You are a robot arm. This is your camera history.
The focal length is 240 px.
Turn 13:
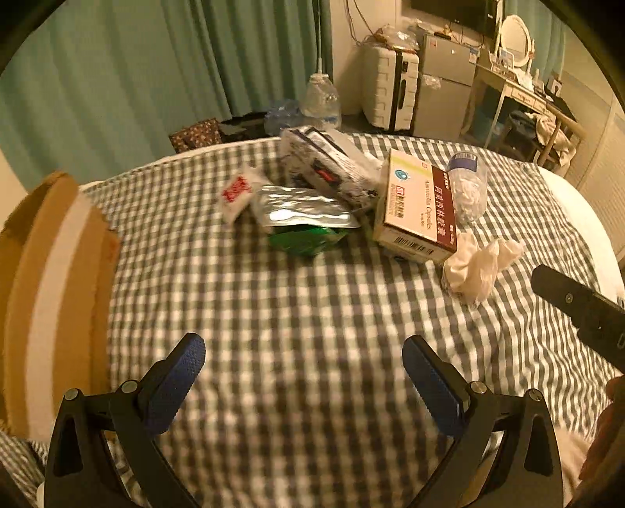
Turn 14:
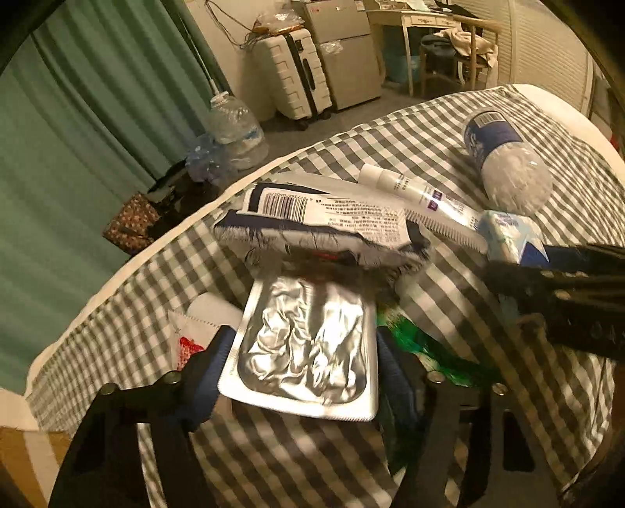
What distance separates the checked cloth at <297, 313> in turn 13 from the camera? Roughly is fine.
approximately 19 centimeters
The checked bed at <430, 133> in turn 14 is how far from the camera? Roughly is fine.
approximately 18 centimeters
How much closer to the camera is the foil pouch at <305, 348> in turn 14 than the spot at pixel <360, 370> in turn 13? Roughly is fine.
7 centimeters
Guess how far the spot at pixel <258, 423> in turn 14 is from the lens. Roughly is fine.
approximately 12 centimeters
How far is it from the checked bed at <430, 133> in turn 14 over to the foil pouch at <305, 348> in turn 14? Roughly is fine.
approximately 21 centimeters
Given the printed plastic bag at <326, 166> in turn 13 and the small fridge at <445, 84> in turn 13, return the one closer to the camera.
the printed plastic bag
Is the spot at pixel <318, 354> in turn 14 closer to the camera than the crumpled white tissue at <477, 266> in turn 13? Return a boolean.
true
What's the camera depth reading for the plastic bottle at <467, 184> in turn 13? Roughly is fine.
approximately 21 centimeters
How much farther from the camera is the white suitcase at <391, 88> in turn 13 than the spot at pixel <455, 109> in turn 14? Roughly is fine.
82 centimeters
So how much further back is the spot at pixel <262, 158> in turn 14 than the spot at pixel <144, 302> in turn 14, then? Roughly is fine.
approximately 98 centimeters
